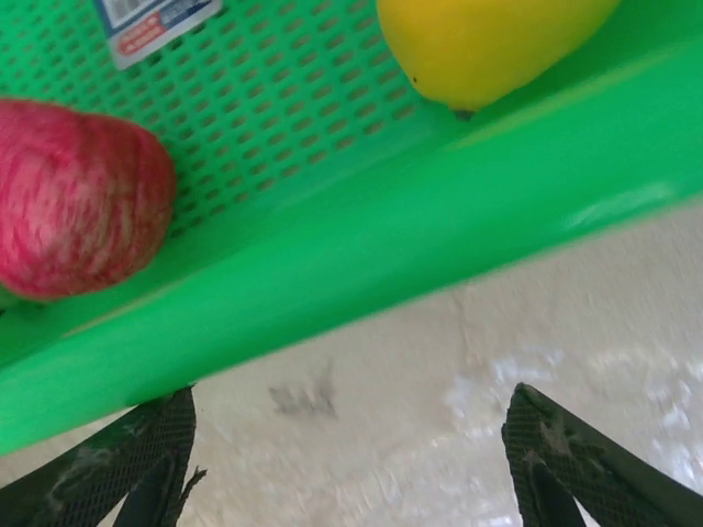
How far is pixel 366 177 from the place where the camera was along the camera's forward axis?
0.474 ft

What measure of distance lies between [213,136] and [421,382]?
0.122 metres

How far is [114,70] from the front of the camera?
179mm

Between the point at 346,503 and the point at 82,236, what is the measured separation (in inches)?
5.60

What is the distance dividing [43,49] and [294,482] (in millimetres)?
220

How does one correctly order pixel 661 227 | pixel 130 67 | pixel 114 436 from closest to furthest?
pixel 114 436 → pixel 661 227 → pixel 130 67

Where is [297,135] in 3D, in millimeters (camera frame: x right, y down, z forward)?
(-19, -45, 156)

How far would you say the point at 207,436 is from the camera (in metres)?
0.196

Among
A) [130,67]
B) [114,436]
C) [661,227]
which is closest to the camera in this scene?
[114,436]

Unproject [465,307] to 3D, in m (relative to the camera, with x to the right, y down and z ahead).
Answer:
(0.041, 0.017, 0.154)

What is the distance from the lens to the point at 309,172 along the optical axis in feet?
0.503

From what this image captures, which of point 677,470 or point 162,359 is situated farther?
point 677,470

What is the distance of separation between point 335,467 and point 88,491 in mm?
131

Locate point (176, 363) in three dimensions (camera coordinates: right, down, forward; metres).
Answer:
(-0.031, 0.019, 0.079)

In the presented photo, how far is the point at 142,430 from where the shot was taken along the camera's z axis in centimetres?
7.4

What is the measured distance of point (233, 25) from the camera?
163mm

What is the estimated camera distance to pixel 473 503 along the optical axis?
16.2 cm

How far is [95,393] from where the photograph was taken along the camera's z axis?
8.3 centimetres

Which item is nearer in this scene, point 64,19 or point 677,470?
point 677,470

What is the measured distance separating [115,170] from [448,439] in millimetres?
146

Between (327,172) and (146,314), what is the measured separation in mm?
88

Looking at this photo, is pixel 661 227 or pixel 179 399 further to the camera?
pixel 661 227

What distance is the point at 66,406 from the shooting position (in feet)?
0.279
